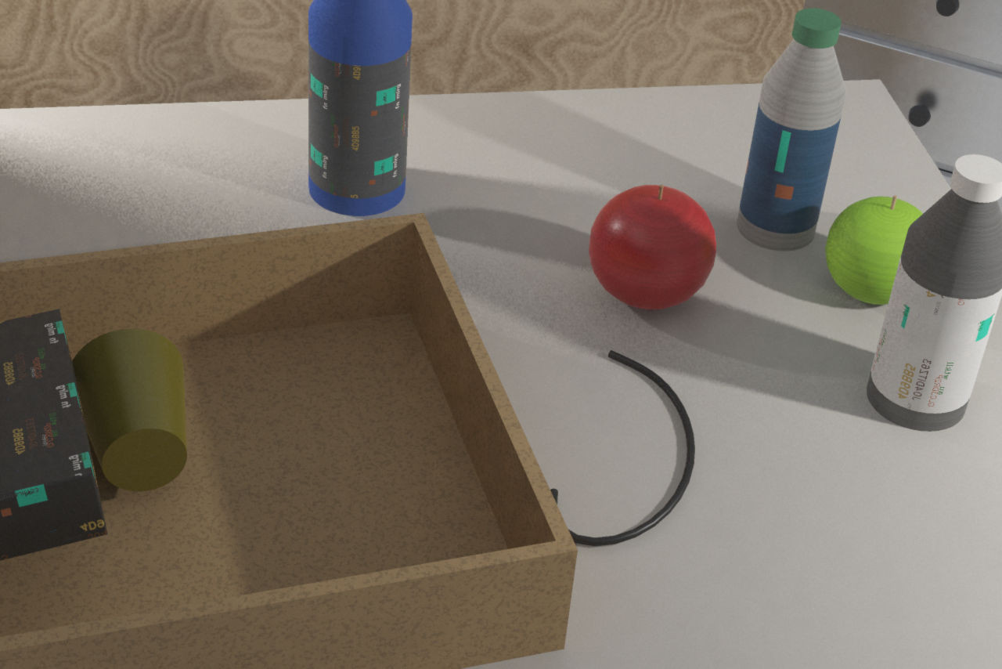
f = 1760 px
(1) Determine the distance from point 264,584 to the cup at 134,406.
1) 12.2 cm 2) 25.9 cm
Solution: 1
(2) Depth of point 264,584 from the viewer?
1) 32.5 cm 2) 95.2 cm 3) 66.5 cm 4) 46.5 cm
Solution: 2
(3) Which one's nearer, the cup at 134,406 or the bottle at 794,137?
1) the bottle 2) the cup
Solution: 2
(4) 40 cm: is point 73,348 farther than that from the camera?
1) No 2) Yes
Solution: 2
